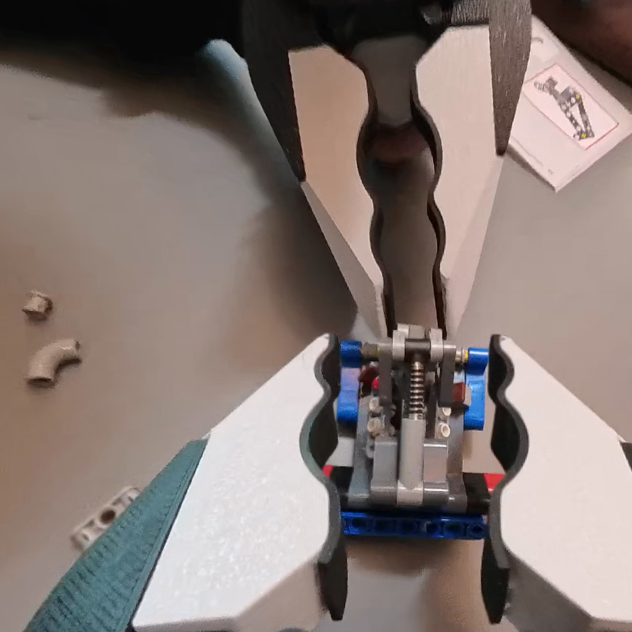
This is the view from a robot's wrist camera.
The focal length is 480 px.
Is the surface at (7, 380) more distant from the camera than 0.08 meters? Reply YES or NO. -> YES
Can you tell if the surface at (279, 231) is closer to the camera than the surface at (227, 390)? Reply YES or NO. -> NO
For this photo, is the surface at (68, 622) or the surface at (9, 520) closer to the camera? -> The surface at (68, 622)
the camera and the surface at (360, 439) less than 0.3 meters apart? Reply YES or NO. -> YES
Tell me the distance between the surface at (360, 439) and the surface at (471, 407). -> About 0.044 meters
The surface at (471, 407) — depth? -> About 0.169 meters
